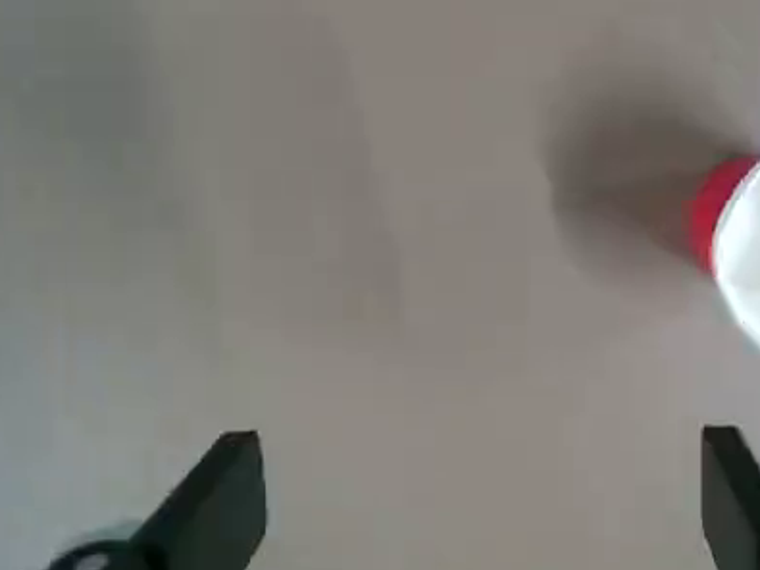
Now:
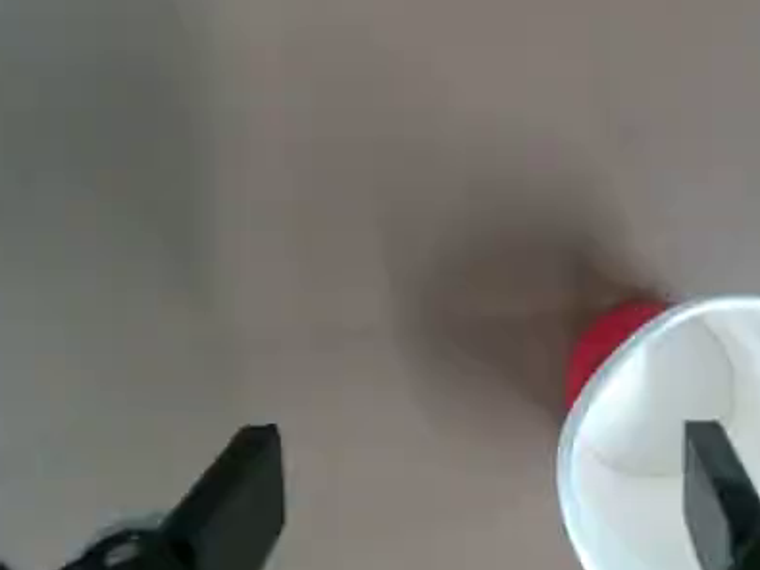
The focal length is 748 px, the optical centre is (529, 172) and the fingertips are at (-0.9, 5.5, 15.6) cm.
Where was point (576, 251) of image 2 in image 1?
[678, 119]
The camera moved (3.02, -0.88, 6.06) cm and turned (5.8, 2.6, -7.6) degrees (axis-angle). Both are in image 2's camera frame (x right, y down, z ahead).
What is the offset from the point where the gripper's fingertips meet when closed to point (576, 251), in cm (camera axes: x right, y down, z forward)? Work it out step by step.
Match in image 1: (678, 119)
Lens distortion: small
With the camera's turn undone = (678, 119) rotated by (-5.8, -2.6, 7.6) degrees = (644, 212)
Parallax in x = 644 - 576 = 68 px
Pixels from centre = 644 - 529 = 115 px
Depth = (focal length × move right - pixels from centre × move ahead) / parallax = (748 × 3.02 - 115 × 6.06) / 68 = (2258.96 - 696.9) / 68 = 1562.06 / 68 = 23.0 cm
Right of the camera = (x - centre x) × depth / focal length = (576 - 529) × 23.0 / 748 = 1.4 cm
Down from the camera = (y - centre y) × depth / focal length = (251 - 172) × 23.0 / 748 = 2.4 cm
From the fingertips = (right, down, depth) - fingertips = (1.4, 2.4, 23.0) - (-0.9, 5.5, 15.6) = (2.3, -3.1, 7.4) cm
Between the fingers? no
